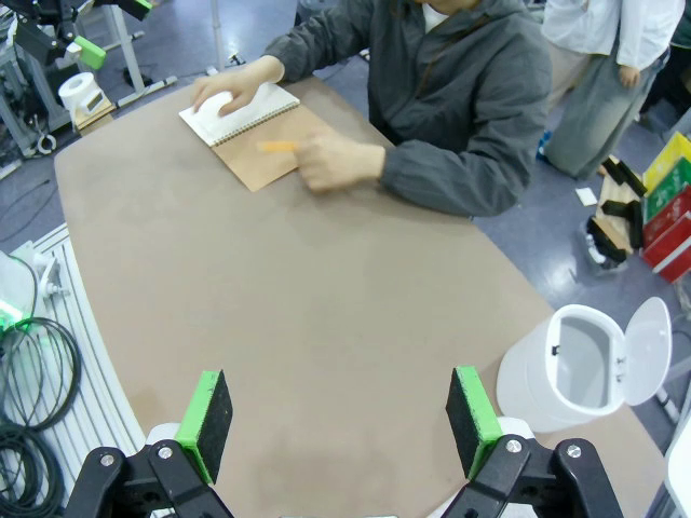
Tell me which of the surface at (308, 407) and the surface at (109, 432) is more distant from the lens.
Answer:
the surface at (109, 432)
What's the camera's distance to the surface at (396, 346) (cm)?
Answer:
roughly 52.2 centimeters
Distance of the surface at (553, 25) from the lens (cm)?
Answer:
roughly 122.9 centimeters
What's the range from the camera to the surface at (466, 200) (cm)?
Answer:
roughly 59.9 centimeters
